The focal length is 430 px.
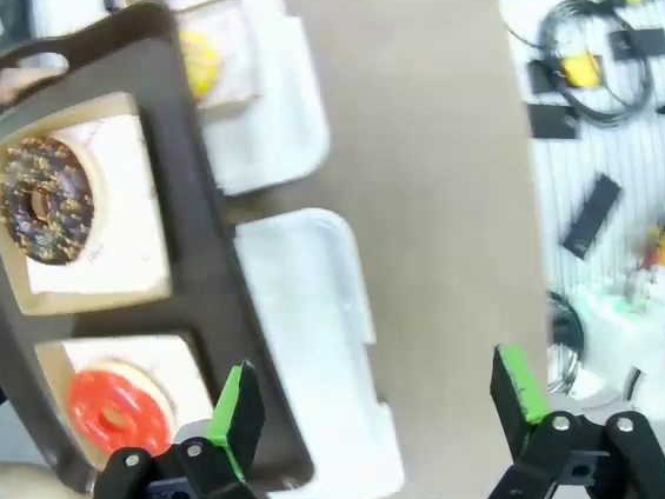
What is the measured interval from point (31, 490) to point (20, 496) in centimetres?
2.6

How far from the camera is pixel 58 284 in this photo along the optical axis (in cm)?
27.2

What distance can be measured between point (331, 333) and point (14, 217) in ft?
1.270

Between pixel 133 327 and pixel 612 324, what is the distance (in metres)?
0.719

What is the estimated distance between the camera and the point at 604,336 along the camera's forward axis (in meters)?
0.629

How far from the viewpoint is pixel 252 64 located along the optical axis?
1.475ft

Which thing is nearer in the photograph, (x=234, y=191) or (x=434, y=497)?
(x=234, y=191)

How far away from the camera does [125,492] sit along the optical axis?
7.8cm

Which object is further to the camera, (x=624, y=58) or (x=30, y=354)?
(x=624, y=58)

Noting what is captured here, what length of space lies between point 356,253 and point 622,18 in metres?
0.621

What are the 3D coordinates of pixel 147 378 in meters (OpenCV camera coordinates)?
(-0.133, 0.093, 0.279)

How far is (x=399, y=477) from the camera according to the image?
579 mm

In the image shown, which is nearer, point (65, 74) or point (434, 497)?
point (65, 74)

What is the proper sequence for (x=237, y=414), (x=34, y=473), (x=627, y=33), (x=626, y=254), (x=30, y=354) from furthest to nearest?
(x=626, y=254) > (x=627, y=33) > (x=34, y=473) > (x=30, y=354) > (x=237, y=414)

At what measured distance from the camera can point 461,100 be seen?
472 mm

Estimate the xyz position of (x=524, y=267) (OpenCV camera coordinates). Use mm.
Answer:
(252, 25, 523)

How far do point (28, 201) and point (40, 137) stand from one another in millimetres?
47

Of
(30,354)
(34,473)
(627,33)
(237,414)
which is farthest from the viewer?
(627,33)

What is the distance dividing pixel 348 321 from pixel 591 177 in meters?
0.486

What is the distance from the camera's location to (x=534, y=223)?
1.668 feet

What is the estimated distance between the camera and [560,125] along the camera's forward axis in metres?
0.598

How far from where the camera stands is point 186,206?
26.0 cm

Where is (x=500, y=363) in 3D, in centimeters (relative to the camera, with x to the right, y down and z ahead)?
(5.4, 3.7, 12.6)
